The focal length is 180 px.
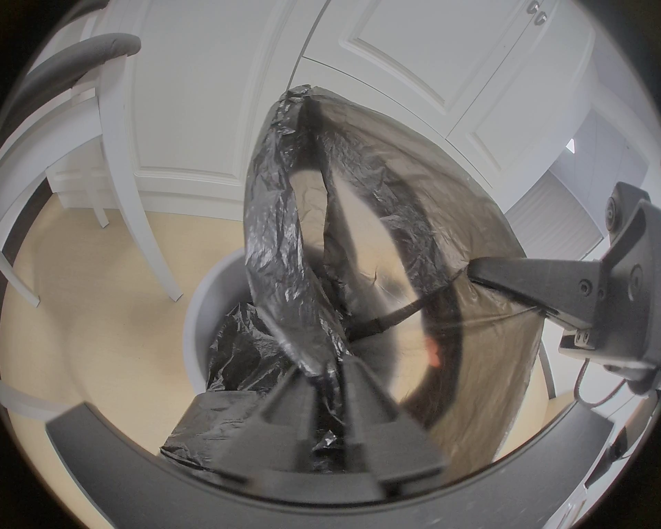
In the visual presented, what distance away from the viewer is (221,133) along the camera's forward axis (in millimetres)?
283

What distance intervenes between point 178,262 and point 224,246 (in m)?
0.127

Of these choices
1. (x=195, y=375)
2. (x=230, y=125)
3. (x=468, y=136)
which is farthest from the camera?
(x=468, y=136)

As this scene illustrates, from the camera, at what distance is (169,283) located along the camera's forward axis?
0.270m

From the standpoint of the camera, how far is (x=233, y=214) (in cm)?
47.5

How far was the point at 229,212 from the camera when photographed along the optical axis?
1.524 feet

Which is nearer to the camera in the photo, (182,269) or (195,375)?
(195,375)

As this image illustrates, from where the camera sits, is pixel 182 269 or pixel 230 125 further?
pixel 182 269

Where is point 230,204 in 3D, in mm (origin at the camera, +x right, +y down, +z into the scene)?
(-274, -168, 443)

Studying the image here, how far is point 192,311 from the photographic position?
13.1 cm

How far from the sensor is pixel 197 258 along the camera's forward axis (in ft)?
1.270

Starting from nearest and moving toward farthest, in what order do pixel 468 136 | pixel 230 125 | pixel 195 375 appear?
pixel 195 375 → pixel 230 125 → pixel 468 136

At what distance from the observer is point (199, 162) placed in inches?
12.59

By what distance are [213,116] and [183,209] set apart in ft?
0.933

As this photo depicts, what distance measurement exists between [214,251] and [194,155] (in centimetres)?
24.3

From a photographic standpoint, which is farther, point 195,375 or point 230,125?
point 230,125

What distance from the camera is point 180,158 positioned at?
295mm

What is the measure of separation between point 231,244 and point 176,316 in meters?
0.234

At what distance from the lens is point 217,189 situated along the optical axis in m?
0.390

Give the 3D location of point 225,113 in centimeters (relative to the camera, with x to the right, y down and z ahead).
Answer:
(-20.4, -30.0, 25.3)

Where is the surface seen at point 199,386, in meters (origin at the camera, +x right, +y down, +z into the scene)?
(-0.099, 0.093, 0.100)

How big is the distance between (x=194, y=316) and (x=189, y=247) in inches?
14.59

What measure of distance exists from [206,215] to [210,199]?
0.065m
